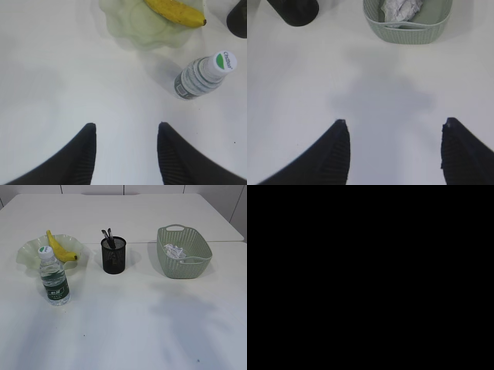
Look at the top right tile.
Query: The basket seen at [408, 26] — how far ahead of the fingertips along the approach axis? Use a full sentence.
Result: For the fingertips to be even with the basket seen at [408, 26], the arm must advance 0.335 m.
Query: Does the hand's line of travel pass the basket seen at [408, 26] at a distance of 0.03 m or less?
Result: No
